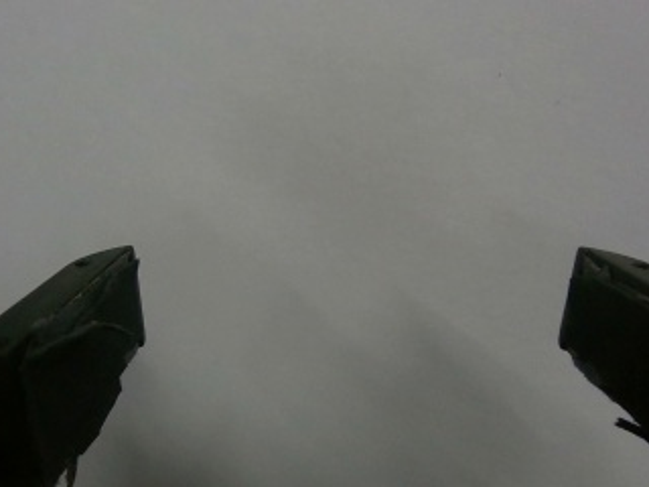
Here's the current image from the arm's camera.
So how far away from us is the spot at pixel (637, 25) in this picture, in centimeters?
~18.1 centimeters

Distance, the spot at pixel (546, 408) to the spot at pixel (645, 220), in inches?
~2.9 inches

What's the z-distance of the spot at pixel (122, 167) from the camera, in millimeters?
~146 millimeters

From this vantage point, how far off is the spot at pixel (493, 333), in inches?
~5.4 inches

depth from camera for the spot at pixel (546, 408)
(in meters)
~0.133 meters

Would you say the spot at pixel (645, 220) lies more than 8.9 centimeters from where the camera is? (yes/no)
yes

